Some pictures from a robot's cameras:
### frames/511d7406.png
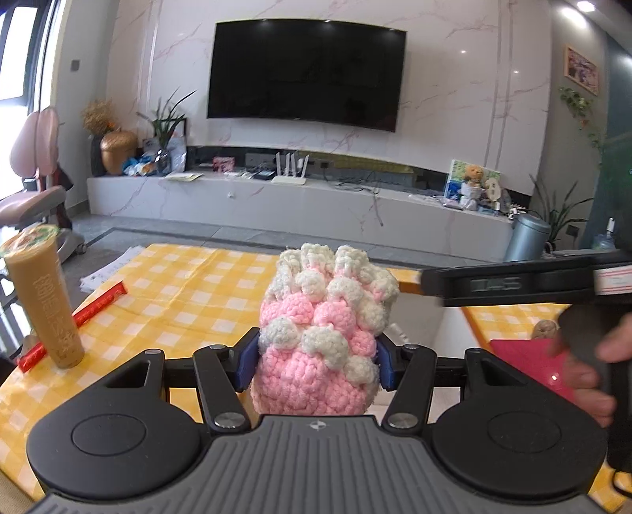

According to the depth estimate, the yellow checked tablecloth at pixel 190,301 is 0.43 m from the camera.
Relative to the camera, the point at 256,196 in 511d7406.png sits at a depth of 1.63 m.
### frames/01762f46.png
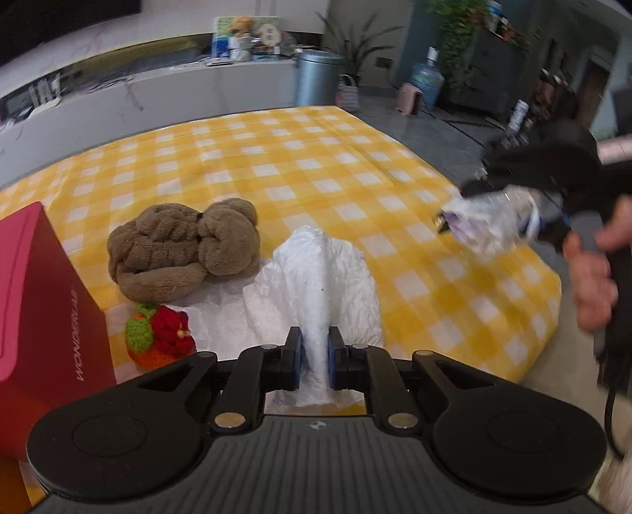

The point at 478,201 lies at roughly 0.22 m from the camera.
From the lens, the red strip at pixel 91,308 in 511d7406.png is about 0.36 m away.
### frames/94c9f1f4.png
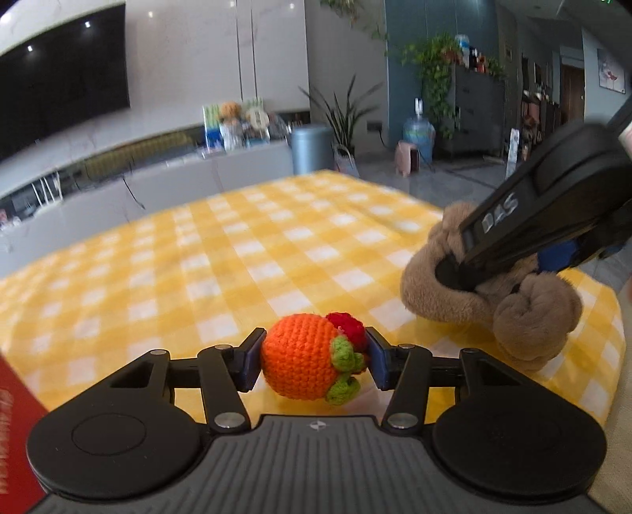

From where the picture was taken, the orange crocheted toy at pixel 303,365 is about 0.11 m away.
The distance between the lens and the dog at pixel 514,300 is 0.15 m.
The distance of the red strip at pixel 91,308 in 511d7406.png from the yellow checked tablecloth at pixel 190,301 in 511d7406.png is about 0.17 m.
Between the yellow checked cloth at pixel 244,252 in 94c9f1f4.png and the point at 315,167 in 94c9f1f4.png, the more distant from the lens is the point at 315,167 in 94c9f1f4.png.
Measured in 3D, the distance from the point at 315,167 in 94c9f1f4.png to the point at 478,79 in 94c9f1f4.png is 2.09 m.
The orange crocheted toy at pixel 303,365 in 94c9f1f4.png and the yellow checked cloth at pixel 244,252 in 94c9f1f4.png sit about 0.21 m from each other.
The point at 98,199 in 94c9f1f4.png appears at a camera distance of 1.14 m.
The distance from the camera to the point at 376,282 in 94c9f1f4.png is 0.25 m.
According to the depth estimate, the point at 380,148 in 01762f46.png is 0.44 m from the camera.
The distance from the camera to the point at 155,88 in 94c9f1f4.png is 1.24 m.
